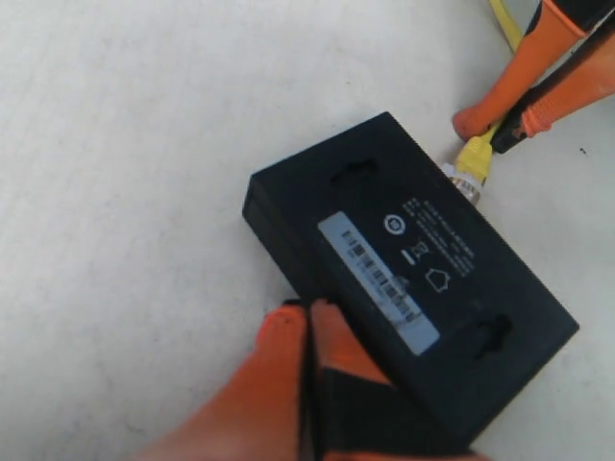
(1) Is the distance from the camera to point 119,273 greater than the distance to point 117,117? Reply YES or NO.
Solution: NO
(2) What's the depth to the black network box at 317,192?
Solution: The black network box at 317,192 sits about 12.0 cm away.
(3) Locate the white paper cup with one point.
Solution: I don't see any white paper cup in this image.
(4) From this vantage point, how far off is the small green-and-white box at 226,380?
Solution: I can't answer that: there isn't a small green-and-white box in the photo.
